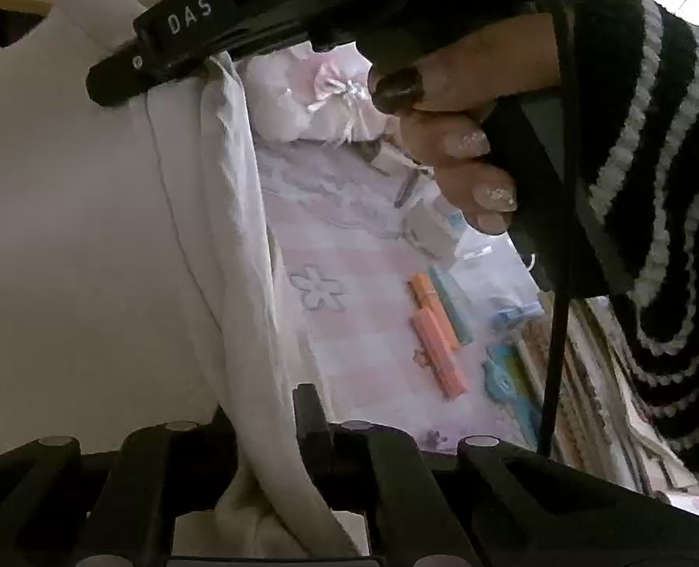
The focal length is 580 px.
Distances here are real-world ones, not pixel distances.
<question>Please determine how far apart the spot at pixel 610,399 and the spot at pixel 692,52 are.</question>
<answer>Roughly 14.0 inches in a straight line.</answer>
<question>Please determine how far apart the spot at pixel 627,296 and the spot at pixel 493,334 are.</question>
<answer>Roughly 13.2 inches in a straight line.</answer>
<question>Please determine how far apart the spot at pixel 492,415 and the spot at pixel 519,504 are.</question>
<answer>Roughly 15.1 inches in a straight line.</answer>
